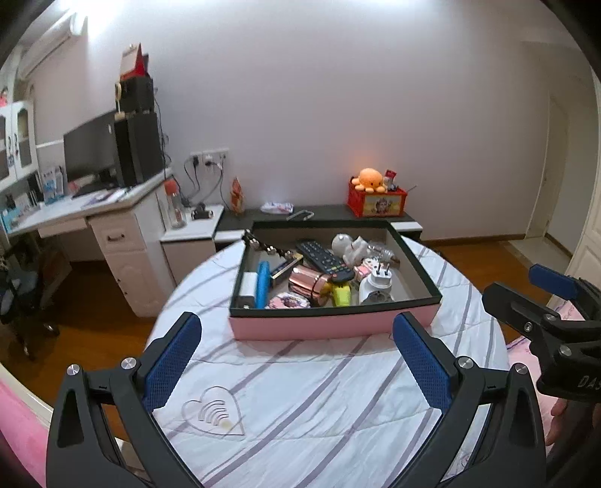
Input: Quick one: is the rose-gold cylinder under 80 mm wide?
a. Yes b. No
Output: a
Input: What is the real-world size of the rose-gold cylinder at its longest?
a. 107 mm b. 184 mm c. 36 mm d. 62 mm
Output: d
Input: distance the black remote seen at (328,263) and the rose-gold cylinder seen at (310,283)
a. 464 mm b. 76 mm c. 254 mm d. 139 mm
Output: b
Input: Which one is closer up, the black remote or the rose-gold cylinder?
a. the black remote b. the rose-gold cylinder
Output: b
